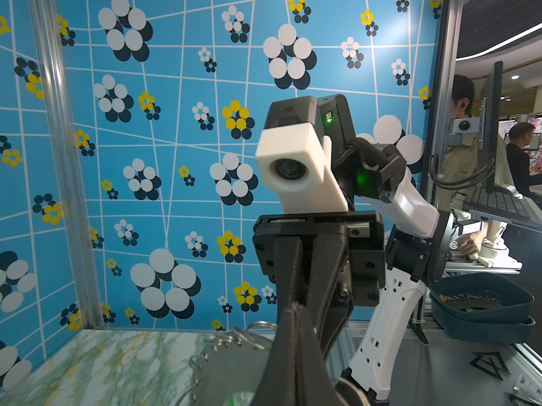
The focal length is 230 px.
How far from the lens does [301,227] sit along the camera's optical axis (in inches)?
6.63

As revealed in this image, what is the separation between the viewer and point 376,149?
0.248 m

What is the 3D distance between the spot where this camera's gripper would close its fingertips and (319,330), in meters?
0.035

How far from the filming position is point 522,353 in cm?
57.7

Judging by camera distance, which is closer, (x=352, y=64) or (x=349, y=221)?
(x=349, y=221)

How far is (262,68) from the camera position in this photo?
584mm

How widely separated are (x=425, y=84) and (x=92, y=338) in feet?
3.731

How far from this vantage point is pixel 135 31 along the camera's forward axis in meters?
0.596

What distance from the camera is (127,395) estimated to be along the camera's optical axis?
1.859 ft

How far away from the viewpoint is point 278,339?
0.076m

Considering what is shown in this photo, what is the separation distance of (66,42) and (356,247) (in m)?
0.857

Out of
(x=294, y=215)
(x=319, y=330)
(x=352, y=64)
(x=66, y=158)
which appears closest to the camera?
(x=319, y=330)

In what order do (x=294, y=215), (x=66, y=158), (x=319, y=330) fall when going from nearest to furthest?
(x=319, y=330), (x=294, y=215), (x=66, y=158)

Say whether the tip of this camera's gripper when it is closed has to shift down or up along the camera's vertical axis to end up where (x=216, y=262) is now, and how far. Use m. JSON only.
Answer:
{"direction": "down", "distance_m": 0.126}

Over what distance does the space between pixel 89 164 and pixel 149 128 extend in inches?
8.04

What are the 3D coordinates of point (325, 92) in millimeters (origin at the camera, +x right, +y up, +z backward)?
(148, 277, -582)

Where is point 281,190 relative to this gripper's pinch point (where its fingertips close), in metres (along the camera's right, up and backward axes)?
(-0.001, 0.053, -0.051)

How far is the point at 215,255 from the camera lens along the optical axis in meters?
0.734

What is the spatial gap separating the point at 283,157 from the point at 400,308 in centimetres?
39.0

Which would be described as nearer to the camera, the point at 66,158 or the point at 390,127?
the point at 390,127

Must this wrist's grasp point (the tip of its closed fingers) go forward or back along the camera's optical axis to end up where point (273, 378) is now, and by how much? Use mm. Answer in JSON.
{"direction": "back", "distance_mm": 33}

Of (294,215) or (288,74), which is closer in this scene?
(294,215)

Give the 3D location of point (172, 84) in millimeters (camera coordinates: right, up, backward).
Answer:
(-258, 298, -619)

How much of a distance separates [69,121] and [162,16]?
363 millimetres

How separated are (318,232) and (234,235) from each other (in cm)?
57.7

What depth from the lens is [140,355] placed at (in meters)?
0.660

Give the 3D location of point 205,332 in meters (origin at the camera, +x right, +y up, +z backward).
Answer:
(-0.189, -0.358, -0.723)
